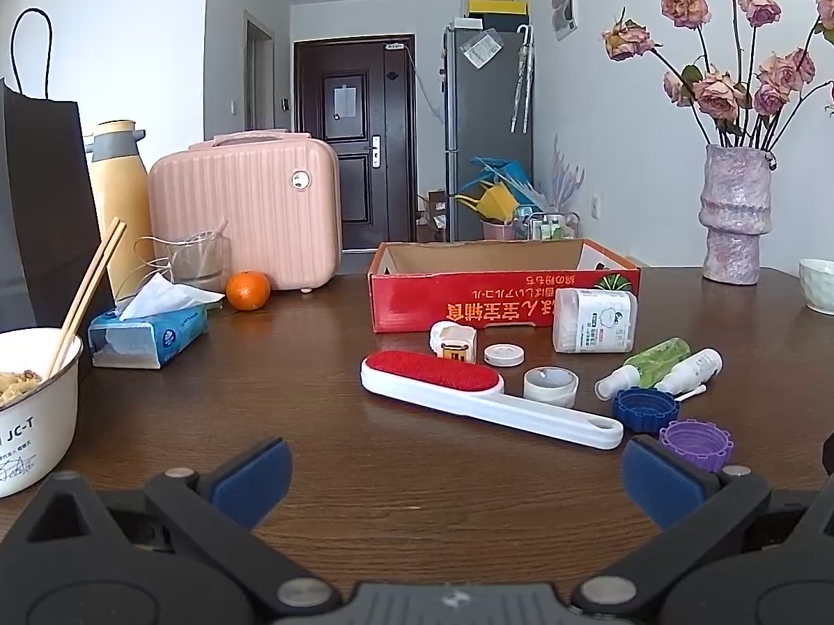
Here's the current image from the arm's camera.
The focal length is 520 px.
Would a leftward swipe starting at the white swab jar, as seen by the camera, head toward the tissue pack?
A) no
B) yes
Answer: B)
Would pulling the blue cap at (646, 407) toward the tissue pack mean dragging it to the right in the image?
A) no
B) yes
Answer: A)
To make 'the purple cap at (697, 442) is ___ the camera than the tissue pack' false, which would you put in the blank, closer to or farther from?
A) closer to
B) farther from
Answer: B)
